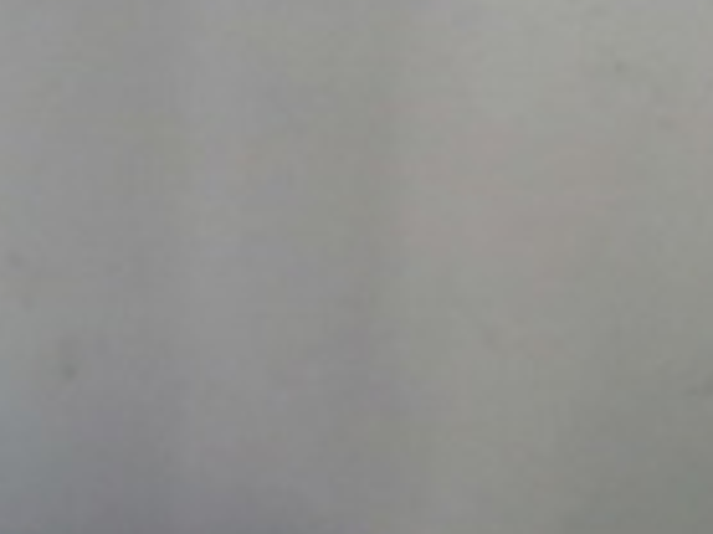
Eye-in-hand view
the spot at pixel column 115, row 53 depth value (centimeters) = 26.3
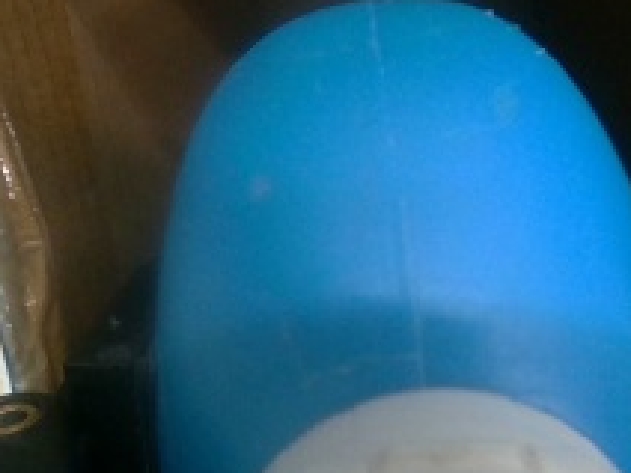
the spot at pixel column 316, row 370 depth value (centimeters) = 6.9
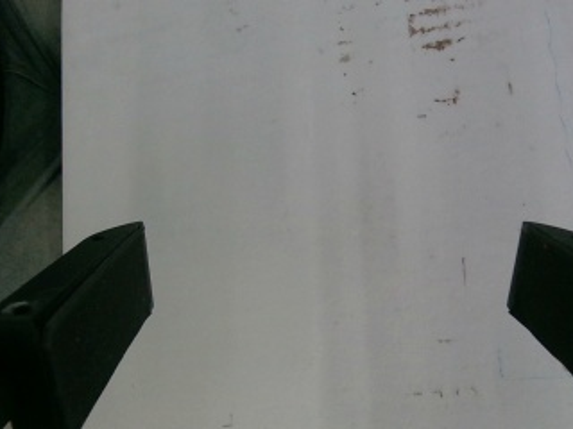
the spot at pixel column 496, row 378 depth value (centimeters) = 20.3
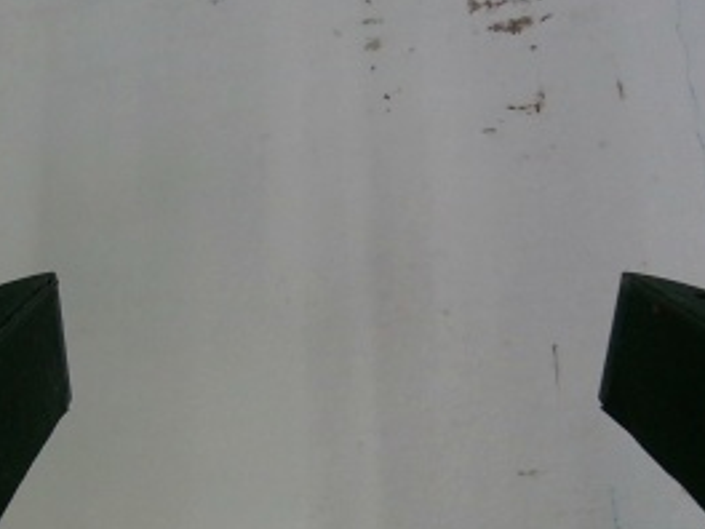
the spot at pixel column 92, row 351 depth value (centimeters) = 21.6
